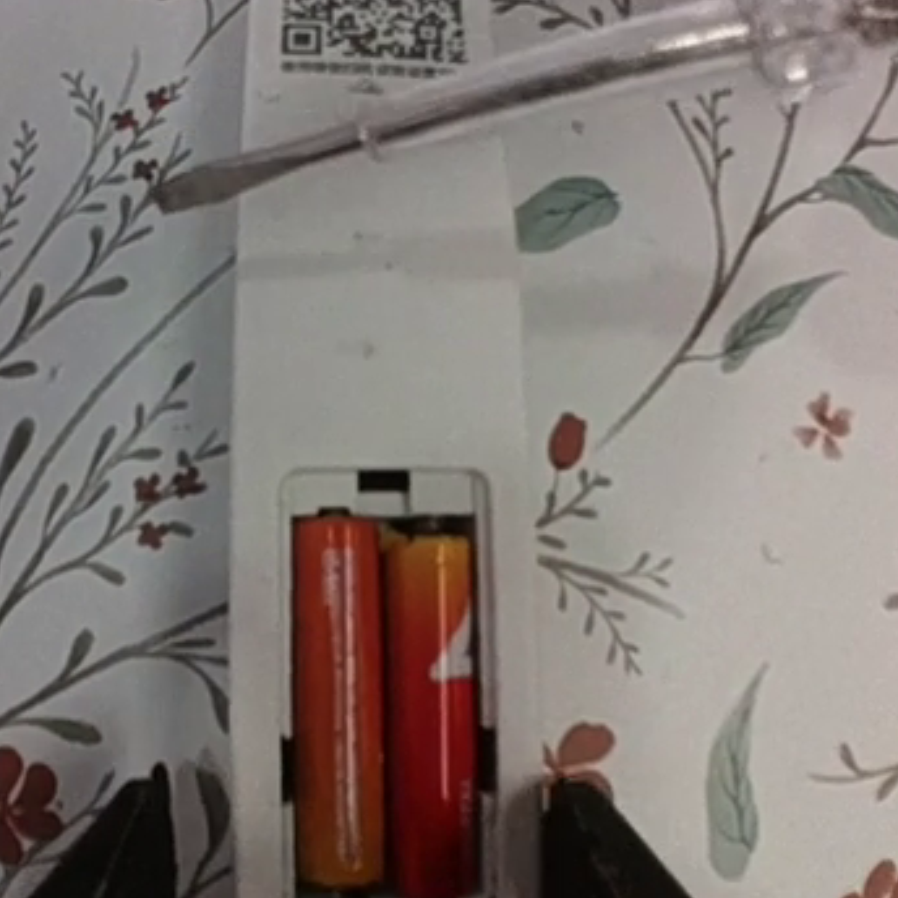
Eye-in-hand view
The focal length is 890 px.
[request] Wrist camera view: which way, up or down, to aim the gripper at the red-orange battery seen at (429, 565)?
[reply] up
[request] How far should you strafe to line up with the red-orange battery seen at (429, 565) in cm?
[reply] 0.8 right
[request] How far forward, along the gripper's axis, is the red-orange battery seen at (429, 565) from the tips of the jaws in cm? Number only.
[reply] 1.7
